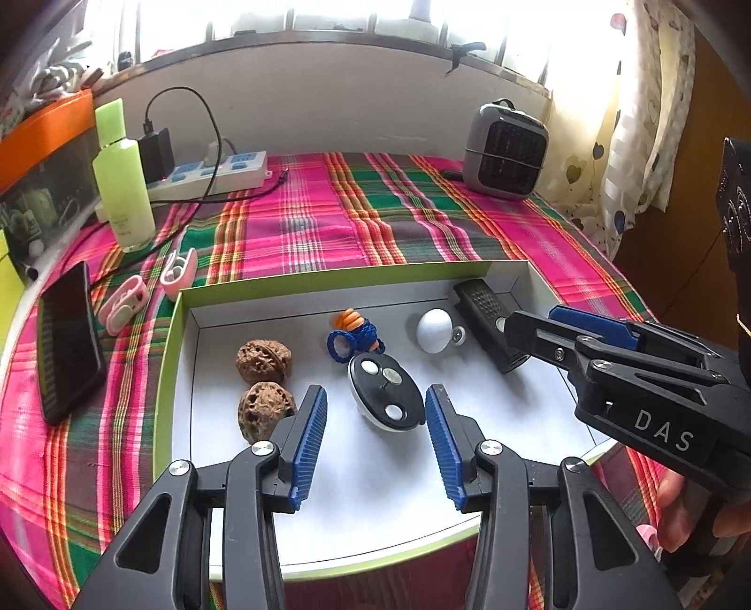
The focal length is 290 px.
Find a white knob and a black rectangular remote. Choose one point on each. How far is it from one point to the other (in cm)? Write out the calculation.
White knob: at (434, 329), depth ≈ 16.1 cm
Black rectangular remote: at (488, 324), depth ≈ 16.7 cm
Gap across the image ≈ 3.6 cm
Depth gap = 16.7 − 16.1 = 0.6 cm
Distance = √(gap across the image² + depth gap²) = √(3.6² + 0.6²) = 3.6 cm
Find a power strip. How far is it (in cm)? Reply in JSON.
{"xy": [206, 171], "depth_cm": 27.7}
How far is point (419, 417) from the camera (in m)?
0.133
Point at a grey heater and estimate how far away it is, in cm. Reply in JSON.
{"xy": [507, 150], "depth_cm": 30.6}
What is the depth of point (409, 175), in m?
0.369
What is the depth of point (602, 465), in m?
0.130
